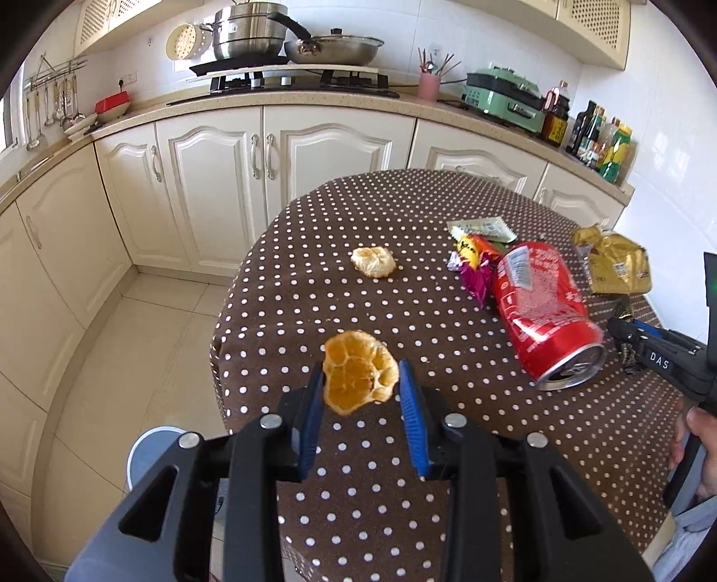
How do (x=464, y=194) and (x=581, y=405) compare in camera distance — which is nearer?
(x=581, y=405)

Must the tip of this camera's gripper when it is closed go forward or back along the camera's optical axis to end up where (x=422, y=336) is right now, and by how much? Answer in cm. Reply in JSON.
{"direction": "forward", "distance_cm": 4.6}

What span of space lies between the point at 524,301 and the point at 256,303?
0.588ft

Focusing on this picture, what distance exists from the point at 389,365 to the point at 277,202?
80.2 centimetres

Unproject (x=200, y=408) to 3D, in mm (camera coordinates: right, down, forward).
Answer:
(-530, 359, 743)

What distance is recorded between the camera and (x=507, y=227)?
0.310 m

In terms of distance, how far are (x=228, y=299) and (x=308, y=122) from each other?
632mm

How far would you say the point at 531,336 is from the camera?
142 millimetres

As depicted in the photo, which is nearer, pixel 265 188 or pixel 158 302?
pixel 265 188

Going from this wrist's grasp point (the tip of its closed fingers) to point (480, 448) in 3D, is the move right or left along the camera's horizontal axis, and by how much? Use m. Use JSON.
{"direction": "right", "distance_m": 0.031}

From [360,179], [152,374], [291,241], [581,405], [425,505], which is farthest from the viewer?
[152,374]

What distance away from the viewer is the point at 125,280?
0.993m

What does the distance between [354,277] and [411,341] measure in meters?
0.067

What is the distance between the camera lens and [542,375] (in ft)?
0.446

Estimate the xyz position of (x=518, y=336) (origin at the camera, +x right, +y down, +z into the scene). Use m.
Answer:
(0.096, 0.023, 0.149)

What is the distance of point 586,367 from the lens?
134mm

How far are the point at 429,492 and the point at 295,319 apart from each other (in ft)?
0.424

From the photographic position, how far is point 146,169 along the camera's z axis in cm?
68.3

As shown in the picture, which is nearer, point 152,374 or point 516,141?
point 516,141

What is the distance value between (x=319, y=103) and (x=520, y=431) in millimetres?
746

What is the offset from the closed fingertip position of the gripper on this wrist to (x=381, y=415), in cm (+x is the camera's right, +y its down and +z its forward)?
(1.1, 2.6, 0.6)

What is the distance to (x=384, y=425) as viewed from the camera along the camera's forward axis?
13.2 centimetres

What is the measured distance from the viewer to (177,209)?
2.685 ft

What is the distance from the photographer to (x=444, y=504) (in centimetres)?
10.4

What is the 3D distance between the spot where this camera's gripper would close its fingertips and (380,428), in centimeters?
3.3

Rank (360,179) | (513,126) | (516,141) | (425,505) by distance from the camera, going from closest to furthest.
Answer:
(425,505), (360,179), (516,141), (513,126)

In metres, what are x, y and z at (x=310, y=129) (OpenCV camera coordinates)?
(-0.134, -0.452, 0.622)
